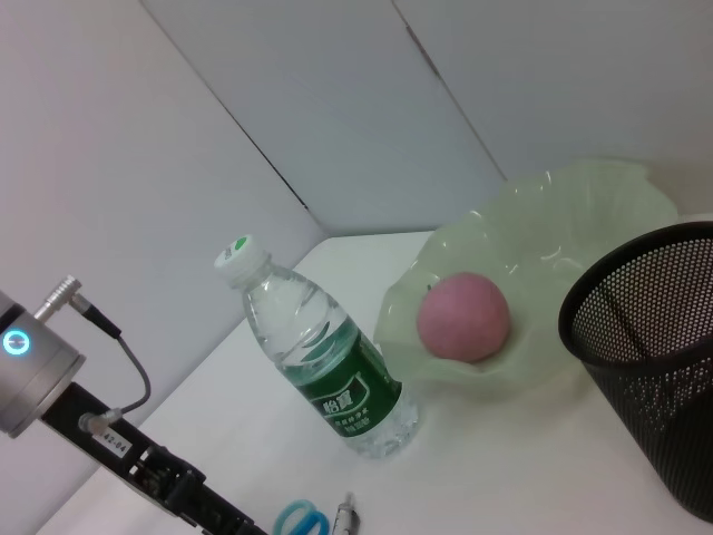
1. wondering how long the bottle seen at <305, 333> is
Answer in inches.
7.1 inches
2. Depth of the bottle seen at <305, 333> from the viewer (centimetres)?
43.3 centimetres
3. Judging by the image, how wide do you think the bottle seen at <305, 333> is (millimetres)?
57 millimetres
